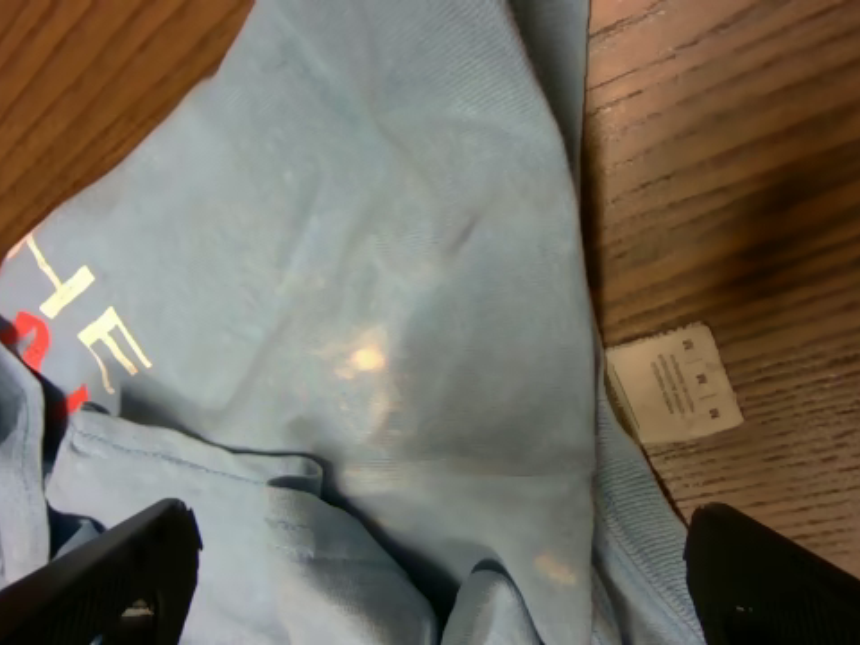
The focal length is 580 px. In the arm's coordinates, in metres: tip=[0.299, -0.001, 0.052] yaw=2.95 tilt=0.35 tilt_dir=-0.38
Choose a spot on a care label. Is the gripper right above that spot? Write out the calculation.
Care label: at (674, 387)
Going straight down, the gripper lands at: (517, 389)
Offset right in the picture ≈ 0.036 m
Offset up in the picture ≈ 0.004 m
Picture right, in the arm's axes = (cos(yaw), sin(yaw)) = (cos(2.95), sin(2.95)) = (-0.982, 0.190)
Picture up, in the arm's axes = (-sin(yaw), cos(yaw)) = (-0.190, -0.982)
Move = offset right × picture right + offset up × picture up = 0.036 × (-0.982, 0.190) + 0.004 × (-0.190, -0.982) = (-0.036, 0.003) m
Target = tip + move = (0.299, -0.001) + (-0.036, 0.003) = (0.263, 0.002) m
Length of the move = √((-0.036)² + 0.003²) = 0.036 m
Lined up (within 0.02 m)? 0.036 ≥ 0.02, so no
